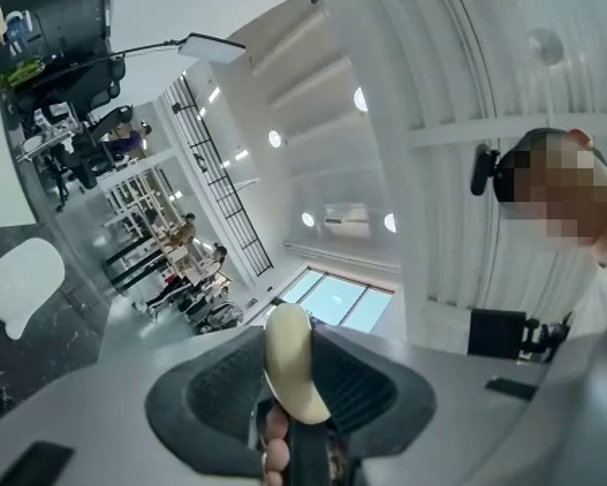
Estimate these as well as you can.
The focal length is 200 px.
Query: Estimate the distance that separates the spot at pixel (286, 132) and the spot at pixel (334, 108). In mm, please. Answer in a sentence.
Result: The real-world distance between the spot at pixel (286, 132) and the spot at pixel (334, 108) is approximately 1891 mm.
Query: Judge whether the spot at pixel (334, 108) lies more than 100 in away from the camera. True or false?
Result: true
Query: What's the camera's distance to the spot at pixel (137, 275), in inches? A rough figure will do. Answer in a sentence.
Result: The spot at pixel (137, 275) lies at roughly 91 in from the camera.
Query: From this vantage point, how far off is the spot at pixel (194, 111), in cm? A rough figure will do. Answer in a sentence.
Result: Seen from the camera, the spot at pixel (194, 111) lies at a depth of 500 cm.
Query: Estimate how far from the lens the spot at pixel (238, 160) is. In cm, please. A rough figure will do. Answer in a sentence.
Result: The depth of the spot at pixel (238, 160) is 581 cm.
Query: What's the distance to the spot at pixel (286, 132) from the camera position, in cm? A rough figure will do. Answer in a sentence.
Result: Seen from the camera, the spot at pixel (286, 132) lies at a depth of 597 cm.
